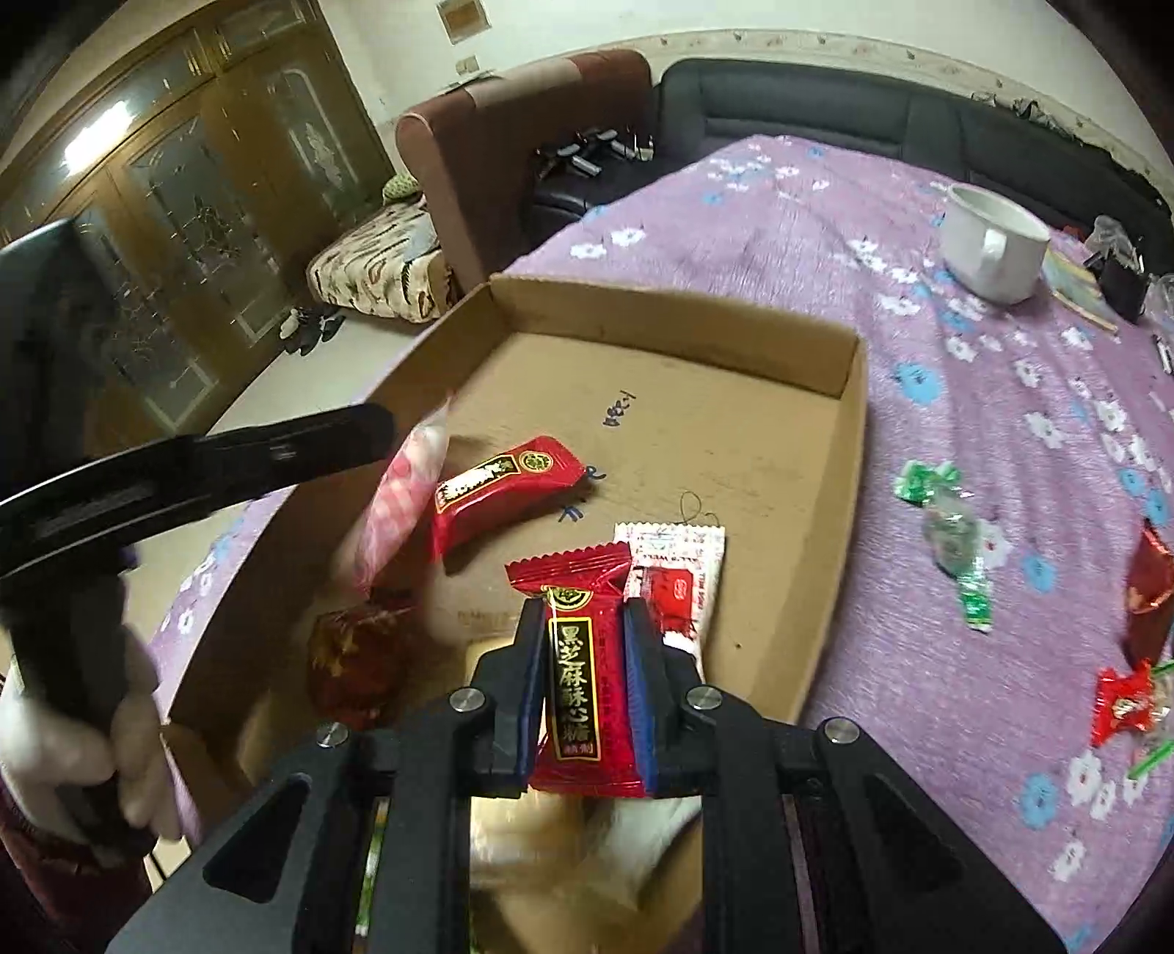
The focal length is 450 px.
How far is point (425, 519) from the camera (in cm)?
18.8
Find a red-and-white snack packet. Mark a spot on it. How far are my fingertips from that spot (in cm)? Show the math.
Where the fingertips would meet: at (589, 617), depth ≈ 12.9 cm
Red-and-white snack packet: at (483, 498), depth ≈ 16.8 cm
Forward = object depth - fingertip depth = 16.8 - 12.9 = 3.9 cm
Right of the fingertips ≈ -4.0 cm
Down from the fingertips ≈ -3.4 cm
Total distance = sqrt(forward^2 + right^2 + down^2) = sqrt(3.9^2 + (-4.0)^2 + (-3.4)^2) = 6.5 cm
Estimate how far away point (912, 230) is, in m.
0.26
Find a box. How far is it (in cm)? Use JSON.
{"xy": [698, 409], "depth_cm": 19.4}
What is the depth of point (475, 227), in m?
1.08
